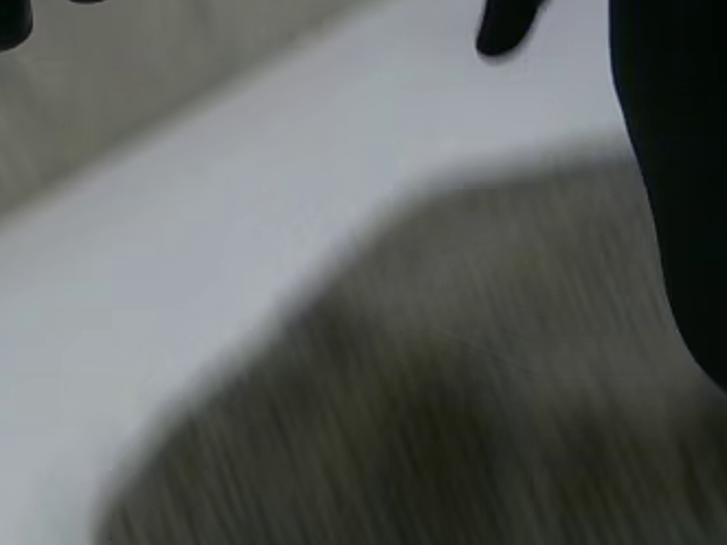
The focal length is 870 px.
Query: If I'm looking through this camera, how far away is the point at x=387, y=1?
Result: 829 millimetres.
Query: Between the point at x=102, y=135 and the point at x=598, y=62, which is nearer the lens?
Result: The point at x=598, y=62.
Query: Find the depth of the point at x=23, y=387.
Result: 431 millimetres.
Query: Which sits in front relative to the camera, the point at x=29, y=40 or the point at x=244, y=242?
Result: The point at x=244, y=242.
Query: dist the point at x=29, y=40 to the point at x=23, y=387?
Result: 332 millimetres.
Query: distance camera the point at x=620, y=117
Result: 437 millimetres.
